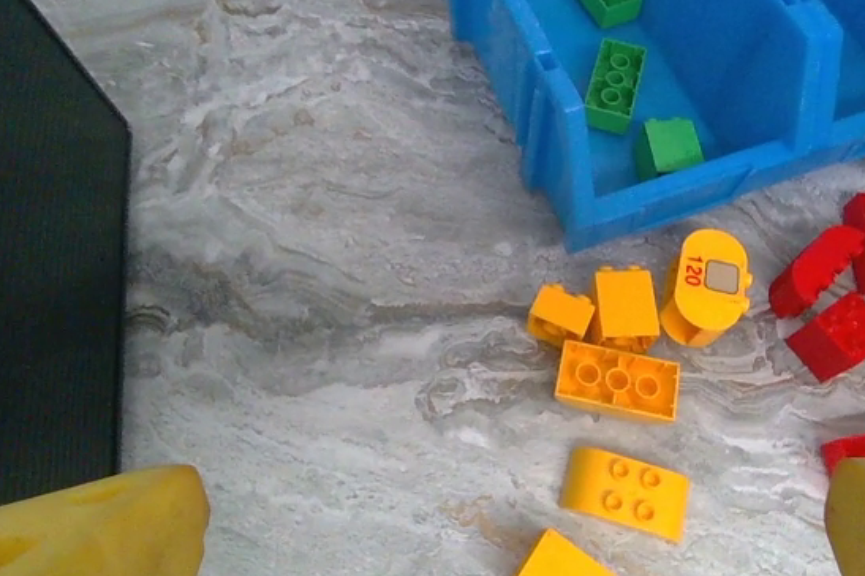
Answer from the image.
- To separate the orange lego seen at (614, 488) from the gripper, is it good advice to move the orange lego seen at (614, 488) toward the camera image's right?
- Yes
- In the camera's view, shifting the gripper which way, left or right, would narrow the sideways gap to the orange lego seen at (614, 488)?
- Right
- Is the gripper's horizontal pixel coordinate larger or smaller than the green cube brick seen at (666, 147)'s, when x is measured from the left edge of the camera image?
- Smaller
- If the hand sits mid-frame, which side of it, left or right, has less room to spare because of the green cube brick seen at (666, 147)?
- Right
